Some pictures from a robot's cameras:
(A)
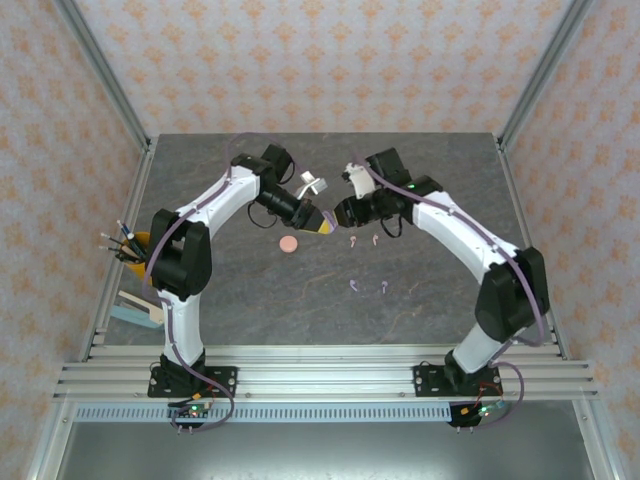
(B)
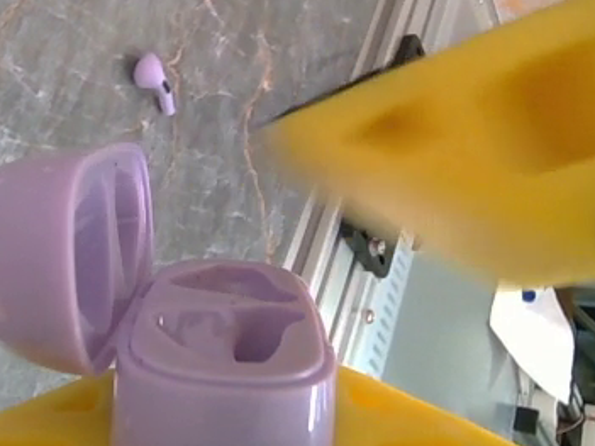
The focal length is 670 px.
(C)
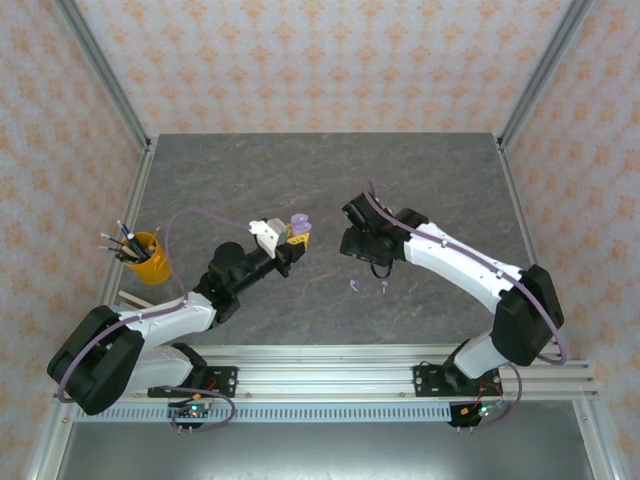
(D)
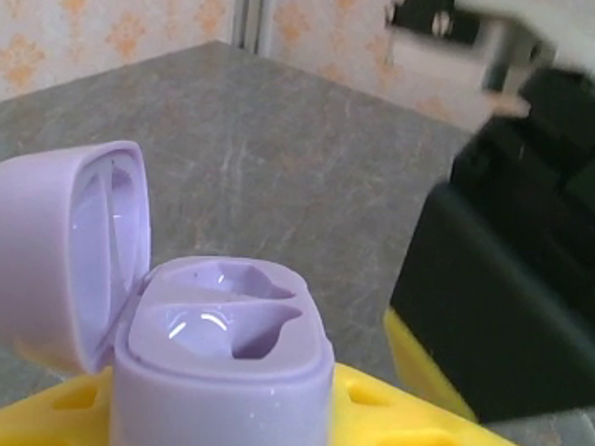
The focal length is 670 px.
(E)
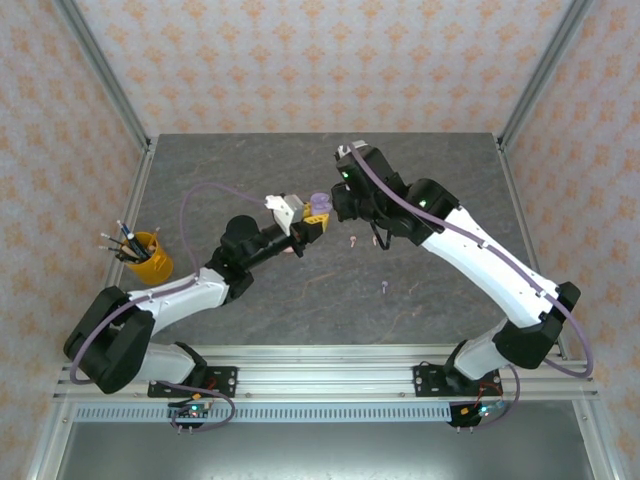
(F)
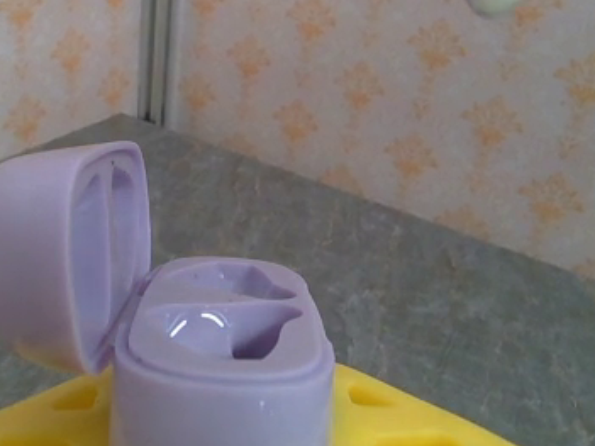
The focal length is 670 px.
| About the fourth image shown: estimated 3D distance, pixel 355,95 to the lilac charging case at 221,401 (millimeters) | 717 |
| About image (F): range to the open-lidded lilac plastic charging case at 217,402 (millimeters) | 52 |
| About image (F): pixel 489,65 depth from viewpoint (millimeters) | 668 |
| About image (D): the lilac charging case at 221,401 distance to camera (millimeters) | 54 |
